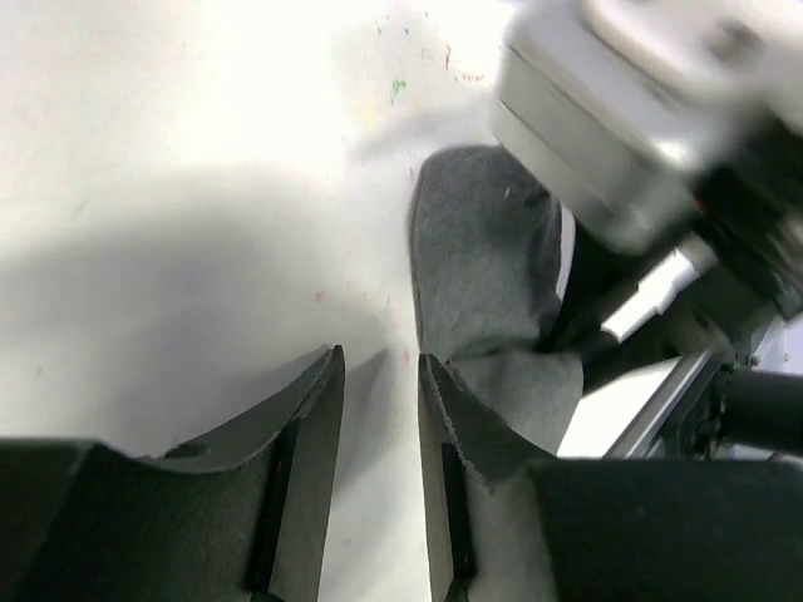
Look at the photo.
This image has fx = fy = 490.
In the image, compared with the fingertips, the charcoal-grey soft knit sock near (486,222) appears higher.
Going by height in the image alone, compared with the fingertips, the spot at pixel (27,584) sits lower.
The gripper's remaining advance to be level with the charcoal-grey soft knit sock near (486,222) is 7.0 centimeters.
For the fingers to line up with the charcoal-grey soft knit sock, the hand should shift 4.0 centimeters to the right.
